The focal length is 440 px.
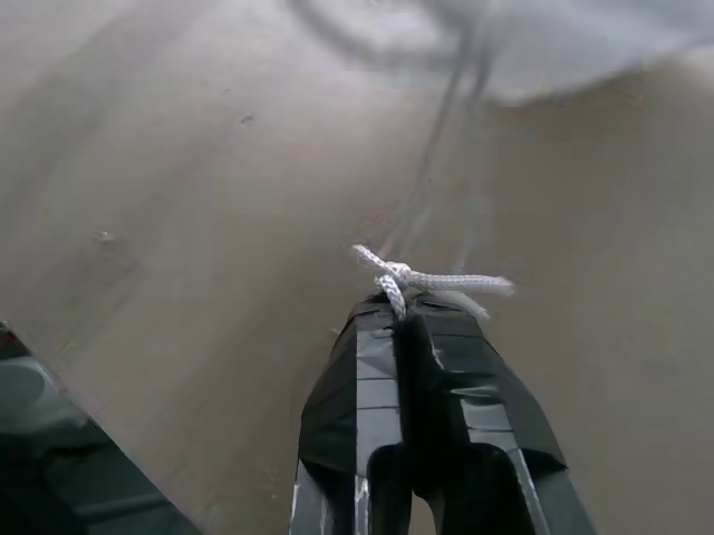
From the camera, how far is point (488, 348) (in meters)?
0.07

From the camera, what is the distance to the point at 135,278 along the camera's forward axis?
0.630 feet

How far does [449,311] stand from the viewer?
0.258 ft

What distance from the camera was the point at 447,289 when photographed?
0.11m

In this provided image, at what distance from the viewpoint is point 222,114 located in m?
0.23

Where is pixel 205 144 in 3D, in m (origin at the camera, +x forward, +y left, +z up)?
(0.222, 0.074, 0.063)

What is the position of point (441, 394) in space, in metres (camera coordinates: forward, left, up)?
(0.061, -0.012, -0.018)

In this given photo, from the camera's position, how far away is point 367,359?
0.214 ft

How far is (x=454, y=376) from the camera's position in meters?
0.06

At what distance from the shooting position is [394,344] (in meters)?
0.07

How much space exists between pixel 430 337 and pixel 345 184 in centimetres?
13.2

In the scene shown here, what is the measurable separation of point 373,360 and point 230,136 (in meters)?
0.19

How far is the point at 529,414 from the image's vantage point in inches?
2.40

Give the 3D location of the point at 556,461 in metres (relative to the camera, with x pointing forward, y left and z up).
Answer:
(0.059, -0.028, -0.026)
